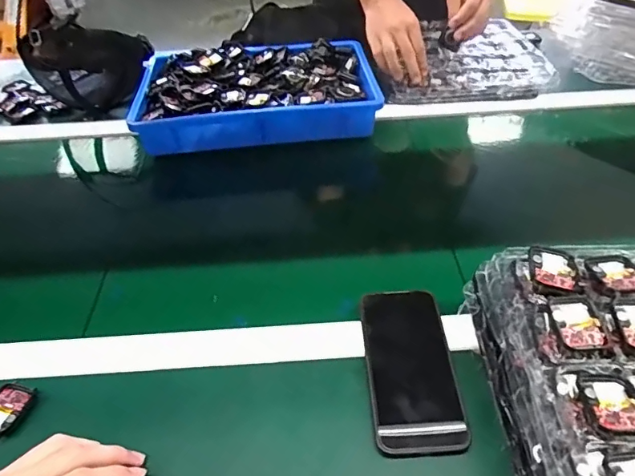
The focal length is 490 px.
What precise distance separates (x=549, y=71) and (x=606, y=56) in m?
0.10

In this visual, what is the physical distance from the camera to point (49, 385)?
18.10 inches

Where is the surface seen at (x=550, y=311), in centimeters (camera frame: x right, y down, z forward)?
(17.6, 5.5, 36.6)

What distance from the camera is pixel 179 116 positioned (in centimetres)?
70.7

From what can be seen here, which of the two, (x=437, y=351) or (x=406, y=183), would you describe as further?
(x=406, y=183)

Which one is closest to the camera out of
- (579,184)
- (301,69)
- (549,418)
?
(549,418)

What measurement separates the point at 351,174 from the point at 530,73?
53.6cm

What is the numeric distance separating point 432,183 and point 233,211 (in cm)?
63.1

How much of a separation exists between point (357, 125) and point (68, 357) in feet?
1.60

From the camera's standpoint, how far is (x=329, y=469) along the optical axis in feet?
1.36

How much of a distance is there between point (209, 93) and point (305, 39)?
269 mm

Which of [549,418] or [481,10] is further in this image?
[481,10]

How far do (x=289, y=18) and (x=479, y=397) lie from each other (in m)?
0.72

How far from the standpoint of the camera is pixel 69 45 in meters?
0.84

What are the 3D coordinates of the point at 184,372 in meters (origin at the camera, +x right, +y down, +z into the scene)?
(-0.128, 0.128, 0.463)

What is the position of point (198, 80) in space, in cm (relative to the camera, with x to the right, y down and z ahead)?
(-18.7, -24.7, 76.0)

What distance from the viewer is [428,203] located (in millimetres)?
1342

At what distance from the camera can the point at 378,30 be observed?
31.47 inches

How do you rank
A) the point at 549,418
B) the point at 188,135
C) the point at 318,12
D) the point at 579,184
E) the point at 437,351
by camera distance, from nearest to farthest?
the point at 549,418, the point at 437,351, the point at 188,135, the point at 318,12, the point at 579,184

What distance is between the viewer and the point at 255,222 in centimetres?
160.7

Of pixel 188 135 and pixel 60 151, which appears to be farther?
pixel 60 151

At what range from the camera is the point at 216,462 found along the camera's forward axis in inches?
16.47

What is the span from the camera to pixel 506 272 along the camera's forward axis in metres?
0.42
